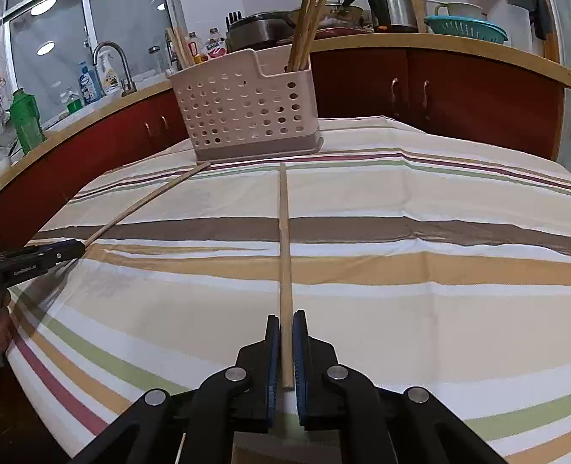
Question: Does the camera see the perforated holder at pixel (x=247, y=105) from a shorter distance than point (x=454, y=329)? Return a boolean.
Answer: false

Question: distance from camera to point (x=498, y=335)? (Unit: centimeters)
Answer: Roughly 9.1cm from the viewpoint.

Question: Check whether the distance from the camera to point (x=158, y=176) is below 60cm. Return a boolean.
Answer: true

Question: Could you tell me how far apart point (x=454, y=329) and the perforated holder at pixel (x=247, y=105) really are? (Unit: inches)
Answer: 12.0in

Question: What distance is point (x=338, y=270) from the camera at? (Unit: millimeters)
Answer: 149mm.

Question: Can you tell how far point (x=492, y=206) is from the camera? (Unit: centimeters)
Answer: Roughly 17.1cm from the viewpoint.

